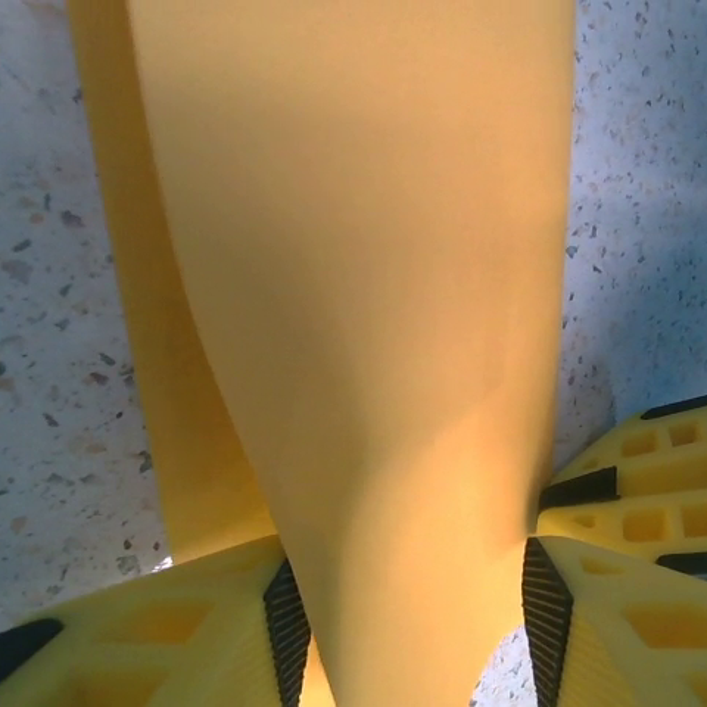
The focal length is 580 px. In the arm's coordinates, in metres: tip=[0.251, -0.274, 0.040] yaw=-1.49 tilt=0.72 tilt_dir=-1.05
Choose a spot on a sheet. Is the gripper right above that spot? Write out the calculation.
Sheet: at (367, 293)
Where the gripper would land: (352, 516)
Offset right in the picture ≈ 0.004 m
Offset up in the picture ≈ 0.042 m
Picture right, in the arm's axes = (cos(yaw), sin(yaw)) = (cos(-1.49), sin(-1.49)) = (0.081, -0.997)
Picture up, in the arm's axes = (-sin(yaw), cos(yaw)) = (0.997, 0.081)
Move = offset right · picture right + offset up · picture up = 0.004 · (0.081, -0.997) + 0.042 · (0.997, 0.081) = (0.042, -0.001) m
Target = tip + move = (0.251, -0.274) + (0.042, -0.001) = (0.293, -0.275) m
Length of the move = √(0.042² + (-0.001)²) = 0.042 m
Lined up (within 0.02 m)? 0.042 ≥ 0.02, so no
